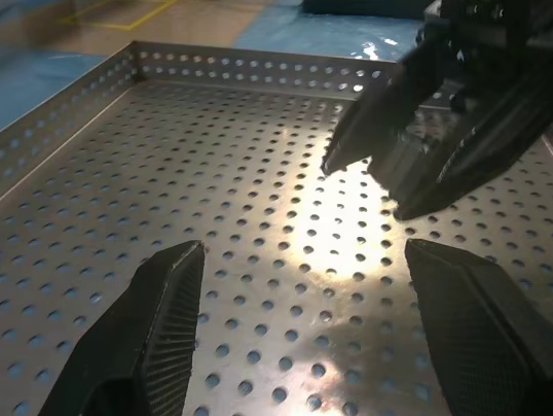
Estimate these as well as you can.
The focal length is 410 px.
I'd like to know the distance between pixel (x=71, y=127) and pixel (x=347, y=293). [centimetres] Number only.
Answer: 24.8
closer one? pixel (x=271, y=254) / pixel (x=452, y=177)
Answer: pixel (x=452, y=177)
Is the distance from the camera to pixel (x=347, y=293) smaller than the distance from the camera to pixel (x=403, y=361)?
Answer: no
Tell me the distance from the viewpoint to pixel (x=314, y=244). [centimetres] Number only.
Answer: 23.3
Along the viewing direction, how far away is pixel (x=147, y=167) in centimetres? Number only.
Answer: 28.8
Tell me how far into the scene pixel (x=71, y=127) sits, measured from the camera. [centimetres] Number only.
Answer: 31.2
